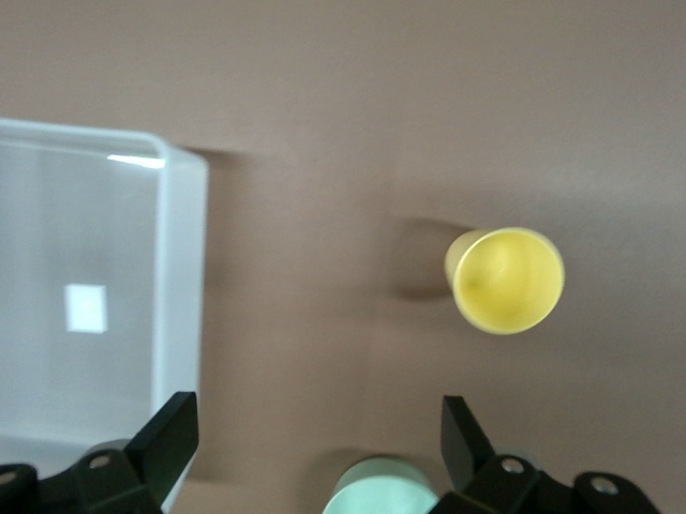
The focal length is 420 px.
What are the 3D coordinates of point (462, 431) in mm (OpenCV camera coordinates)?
(35, 51, 123)

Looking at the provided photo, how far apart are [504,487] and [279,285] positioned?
1.005ft

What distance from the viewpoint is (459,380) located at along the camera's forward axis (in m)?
0.397

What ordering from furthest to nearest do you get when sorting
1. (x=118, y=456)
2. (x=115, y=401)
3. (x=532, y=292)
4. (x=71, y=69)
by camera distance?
1. (x=115, y=401)
2. (x=71, y=69)
3. (x=532, y=292)
4. (x=118, y=456)

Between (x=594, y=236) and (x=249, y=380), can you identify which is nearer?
(x=594, y=236)

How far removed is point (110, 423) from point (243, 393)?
5.59 inches

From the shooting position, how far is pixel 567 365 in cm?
39.1

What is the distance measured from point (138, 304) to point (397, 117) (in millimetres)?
293

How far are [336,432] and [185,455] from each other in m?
0.291

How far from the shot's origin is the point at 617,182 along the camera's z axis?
14.09 inches

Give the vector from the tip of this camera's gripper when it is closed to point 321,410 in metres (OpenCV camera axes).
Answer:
(-0.015, 0.084, 0.242)

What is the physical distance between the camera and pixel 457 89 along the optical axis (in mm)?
348

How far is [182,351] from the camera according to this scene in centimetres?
34.6

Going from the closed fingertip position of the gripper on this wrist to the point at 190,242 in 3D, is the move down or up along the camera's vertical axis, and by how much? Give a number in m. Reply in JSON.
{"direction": "up", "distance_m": 0.078}

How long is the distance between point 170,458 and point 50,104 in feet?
1.202

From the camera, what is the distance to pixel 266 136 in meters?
0.360

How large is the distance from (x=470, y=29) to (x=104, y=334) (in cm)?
43.0

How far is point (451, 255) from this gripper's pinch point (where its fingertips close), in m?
0.225

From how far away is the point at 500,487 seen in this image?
9.6cm

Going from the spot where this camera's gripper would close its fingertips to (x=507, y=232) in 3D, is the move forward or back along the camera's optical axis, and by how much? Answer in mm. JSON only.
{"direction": "forward", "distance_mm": 133}

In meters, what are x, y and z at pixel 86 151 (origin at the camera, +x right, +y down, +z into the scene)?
(-0.231, -0.098, 0.366)

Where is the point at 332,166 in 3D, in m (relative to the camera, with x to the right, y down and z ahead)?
(-0.012, -0.083, 0.363)

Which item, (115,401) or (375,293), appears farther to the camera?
(115,401)

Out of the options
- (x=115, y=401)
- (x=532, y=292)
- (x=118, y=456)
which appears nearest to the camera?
(x=118, y=456)

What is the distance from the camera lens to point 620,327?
382mm

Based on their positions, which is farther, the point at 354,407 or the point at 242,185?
the point at 354,407

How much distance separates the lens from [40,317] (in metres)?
0.397
